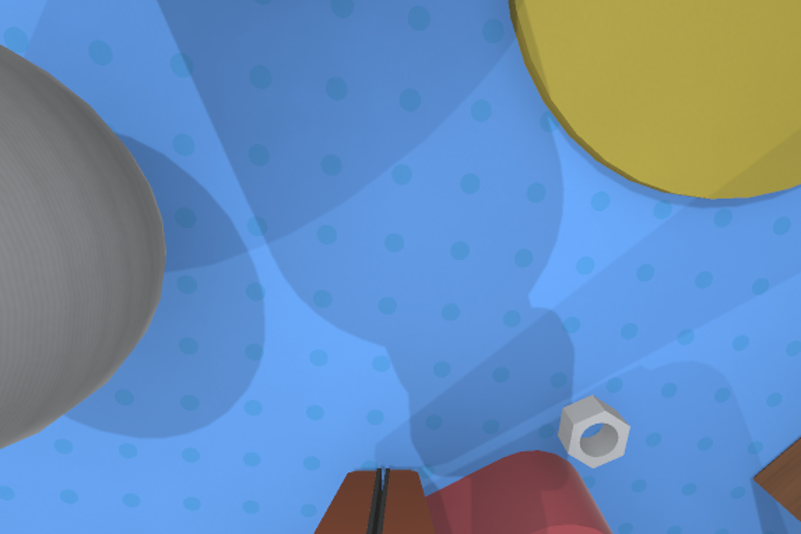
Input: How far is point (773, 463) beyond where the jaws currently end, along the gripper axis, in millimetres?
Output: 6 mm
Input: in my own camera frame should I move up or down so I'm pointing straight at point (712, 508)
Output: down
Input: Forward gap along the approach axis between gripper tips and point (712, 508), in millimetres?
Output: 7 mm
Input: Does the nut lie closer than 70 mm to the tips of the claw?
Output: yes
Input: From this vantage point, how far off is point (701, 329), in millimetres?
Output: 93 mm
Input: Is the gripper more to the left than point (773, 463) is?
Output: yes
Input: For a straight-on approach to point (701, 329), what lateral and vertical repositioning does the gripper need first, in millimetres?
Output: 72 mm to the right / 34 mm up
